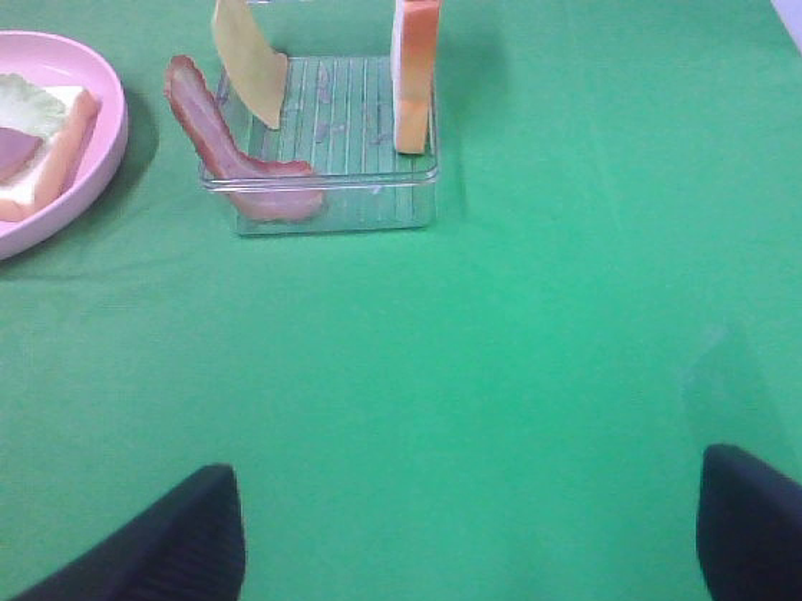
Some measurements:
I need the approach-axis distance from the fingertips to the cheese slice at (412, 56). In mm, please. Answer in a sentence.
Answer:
Projected onto the approach axis, the distance from the fingertips to the cheese slice at (412, 56) comes to 332 millimetres.
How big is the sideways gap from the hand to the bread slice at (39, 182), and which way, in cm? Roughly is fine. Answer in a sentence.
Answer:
The arm's lateral step to align the jaws with the bread slice at (39, 182) is 24 centimetres to the left.
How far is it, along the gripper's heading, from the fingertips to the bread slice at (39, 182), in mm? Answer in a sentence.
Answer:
The fingertips would come level with the bread slice at (39, 182) after a forward move of 336 millimetres.
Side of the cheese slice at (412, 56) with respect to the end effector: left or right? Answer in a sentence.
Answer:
Relative to the gripper, the cheese slice at (412, 56) is on the left.
